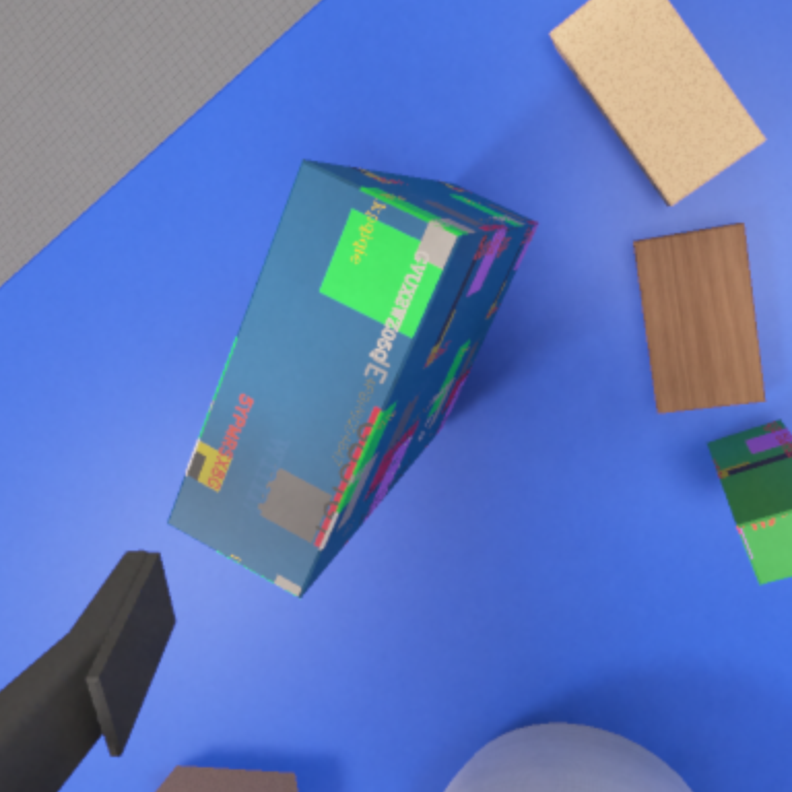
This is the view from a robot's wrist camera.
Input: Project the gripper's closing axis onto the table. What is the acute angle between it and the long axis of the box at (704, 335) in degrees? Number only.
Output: 81
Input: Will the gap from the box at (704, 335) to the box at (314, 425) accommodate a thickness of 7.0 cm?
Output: No.
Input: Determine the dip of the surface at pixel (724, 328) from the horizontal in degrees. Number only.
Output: 0
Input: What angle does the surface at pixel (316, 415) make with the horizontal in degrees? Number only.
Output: 0
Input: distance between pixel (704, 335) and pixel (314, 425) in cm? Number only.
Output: 18.8
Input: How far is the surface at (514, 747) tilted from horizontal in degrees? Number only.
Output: 77
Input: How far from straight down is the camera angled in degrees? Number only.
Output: 21
